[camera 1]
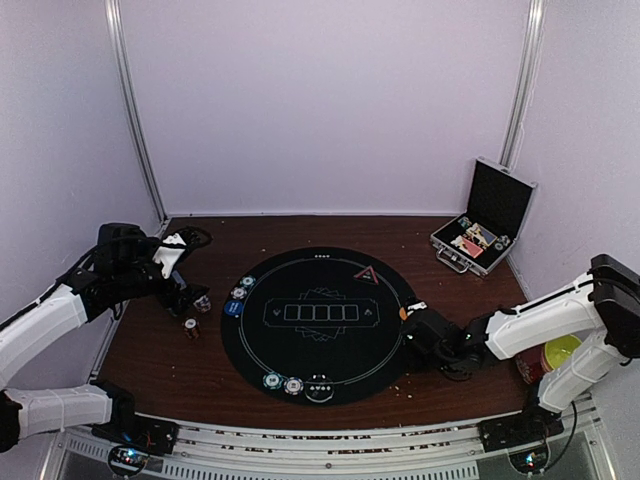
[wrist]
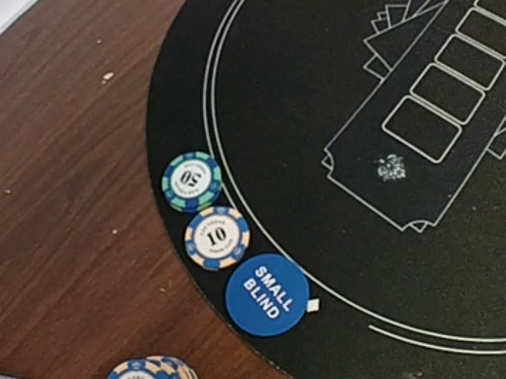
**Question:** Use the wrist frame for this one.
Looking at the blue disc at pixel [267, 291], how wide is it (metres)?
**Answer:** About 0.049 m

